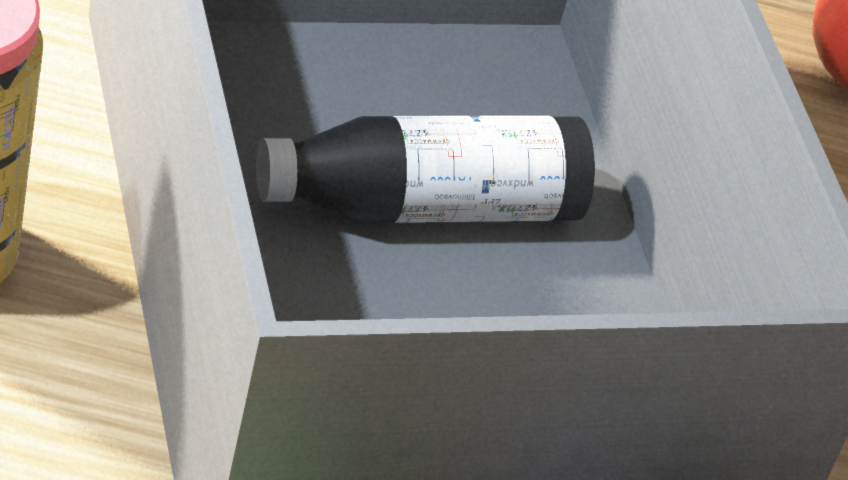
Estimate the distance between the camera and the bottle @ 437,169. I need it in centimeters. About 122.4 cm from the camera.
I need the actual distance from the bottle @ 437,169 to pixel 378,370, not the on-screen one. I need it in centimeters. Around 25.7 cm.
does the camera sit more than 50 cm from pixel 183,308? yes
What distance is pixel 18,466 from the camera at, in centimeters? Maybe 110.8 cm.
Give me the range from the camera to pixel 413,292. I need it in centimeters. The camera is 122.4 cm from pixel 413,292.
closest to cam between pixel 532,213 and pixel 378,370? Pixel 378,370 is the nearer one.
